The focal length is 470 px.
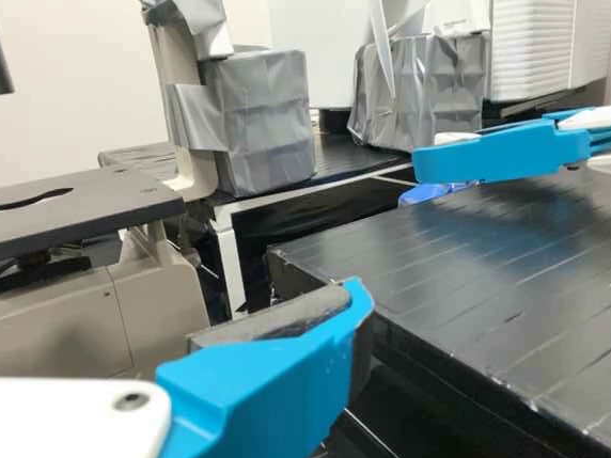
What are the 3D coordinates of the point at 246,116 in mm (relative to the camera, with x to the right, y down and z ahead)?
(-48, -91, 380)

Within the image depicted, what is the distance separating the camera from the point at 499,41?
498 millimetres

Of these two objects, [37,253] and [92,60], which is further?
[92,60]

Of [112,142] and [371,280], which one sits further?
[112,142]

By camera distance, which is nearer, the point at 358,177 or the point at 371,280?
the point at 371,280

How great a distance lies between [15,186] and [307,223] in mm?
480

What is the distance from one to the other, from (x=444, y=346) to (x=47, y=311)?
278 mm

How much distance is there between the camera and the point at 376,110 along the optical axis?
0.52 metres

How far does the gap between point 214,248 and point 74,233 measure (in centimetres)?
13.8

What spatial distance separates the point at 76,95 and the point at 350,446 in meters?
0.90

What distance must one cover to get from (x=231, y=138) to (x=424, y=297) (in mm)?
229

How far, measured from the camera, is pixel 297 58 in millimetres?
396

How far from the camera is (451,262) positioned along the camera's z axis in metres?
0.24

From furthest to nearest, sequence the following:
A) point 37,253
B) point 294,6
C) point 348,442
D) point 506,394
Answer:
1. point 294,6
2. point 37,253
3. point 348,442
4. point 506,394

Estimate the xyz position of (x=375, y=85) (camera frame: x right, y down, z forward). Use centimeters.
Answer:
(7.6, -15.5, 50.9)

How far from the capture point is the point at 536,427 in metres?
0.14

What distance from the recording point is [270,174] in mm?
400

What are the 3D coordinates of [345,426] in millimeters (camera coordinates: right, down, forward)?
(23, 114, 270)

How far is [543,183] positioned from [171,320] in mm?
303

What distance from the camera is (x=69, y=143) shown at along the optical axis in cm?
95.4

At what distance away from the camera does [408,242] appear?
0.27 meters

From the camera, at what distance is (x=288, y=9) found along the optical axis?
674mm

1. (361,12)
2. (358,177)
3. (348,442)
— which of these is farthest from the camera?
(361,12)
